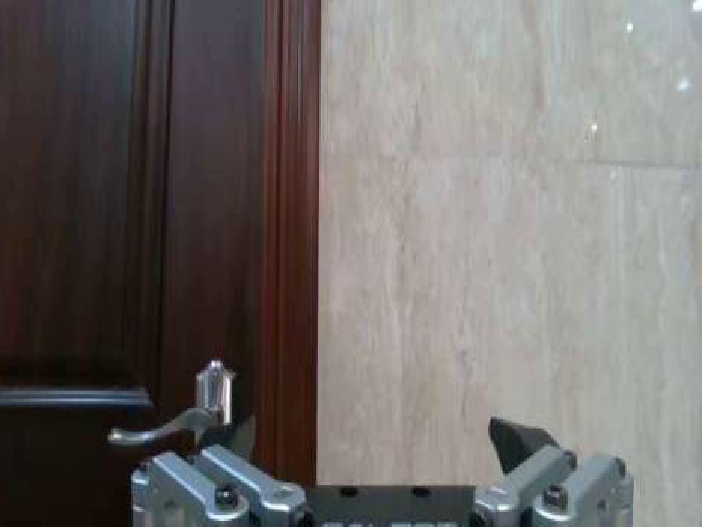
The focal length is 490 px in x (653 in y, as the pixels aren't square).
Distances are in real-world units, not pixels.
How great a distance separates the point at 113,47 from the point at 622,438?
68.5cm

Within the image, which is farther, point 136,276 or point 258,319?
point 136,276

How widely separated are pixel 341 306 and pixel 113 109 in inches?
13.82

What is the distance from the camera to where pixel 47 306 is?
57.4cm

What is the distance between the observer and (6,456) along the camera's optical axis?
0.55 metres

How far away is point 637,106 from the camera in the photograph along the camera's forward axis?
54.6 cm

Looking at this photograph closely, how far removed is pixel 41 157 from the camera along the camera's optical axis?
590 mm

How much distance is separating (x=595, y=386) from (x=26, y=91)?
71.3cm

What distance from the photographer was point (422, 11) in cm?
53.7

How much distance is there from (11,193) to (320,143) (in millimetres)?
392

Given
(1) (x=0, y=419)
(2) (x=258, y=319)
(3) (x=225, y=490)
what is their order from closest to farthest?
(3) (x=225, y=490)
(2) (x=258, y=319)
(1) (x=0, y=419)

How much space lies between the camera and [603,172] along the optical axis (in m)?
0.54

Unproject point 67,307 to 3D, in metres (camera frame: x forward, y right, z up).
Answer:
(0.575, -0.339, -0.040)

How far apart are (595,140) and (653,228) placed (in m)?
0.10

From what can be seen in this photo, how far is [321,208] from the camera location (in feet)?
1.66

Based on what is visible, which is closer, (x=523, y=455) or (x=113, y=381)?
(x=523, y=455)

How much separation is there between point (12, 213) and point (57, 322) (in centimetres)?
11.6

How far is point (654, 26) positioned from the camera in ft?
1.83

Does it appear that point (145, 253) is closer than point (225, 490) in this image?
No

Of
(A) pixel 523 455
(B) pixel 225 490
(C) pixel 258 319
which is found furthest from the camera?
(C) pixel 258 319

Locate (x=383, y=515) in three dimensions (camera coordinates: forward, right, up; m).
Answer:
(0.129, 0.009, -0.050)

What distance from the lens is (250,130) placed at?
60.9cm

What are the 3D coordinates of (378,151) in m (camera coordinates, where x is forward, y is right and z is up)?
(0.518, 0.029, 0.089)
